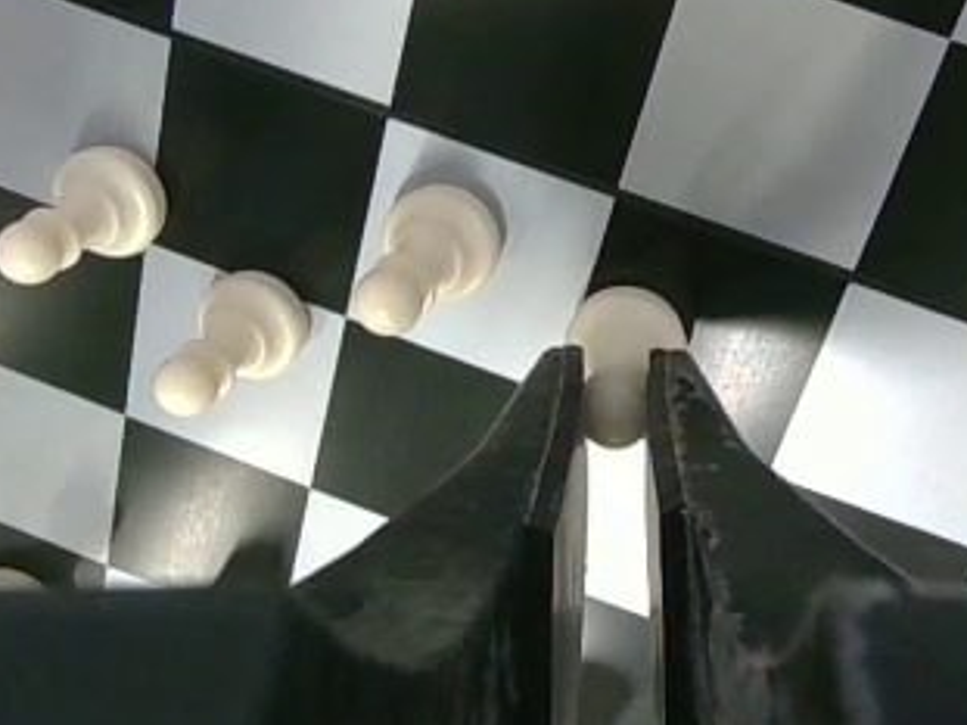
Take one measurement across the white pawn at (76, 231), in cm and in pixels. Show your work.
Real size ≈ 2.3 cm
Endpoints: (23, 285), (144, 164)
Size in pixels = sqrt((144 - 23)^2 + (285 - 164)^2) = 171 px
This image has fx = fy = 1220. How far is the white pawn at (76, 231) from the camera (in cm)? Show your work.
Distance = focal length * real size / size in pixels = 1220 * 2.3 / 171 = 16.4 cm
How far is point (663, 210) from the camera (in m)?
0.156
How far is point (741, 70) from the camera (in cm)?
14.7
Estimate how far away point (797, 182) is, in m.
0.151
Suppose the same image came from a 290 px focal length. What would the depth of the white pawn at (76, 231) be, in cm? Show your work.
Distance = focal length * real size / size in pixels = 290 * 2.3 / 171 = 3.9 cm
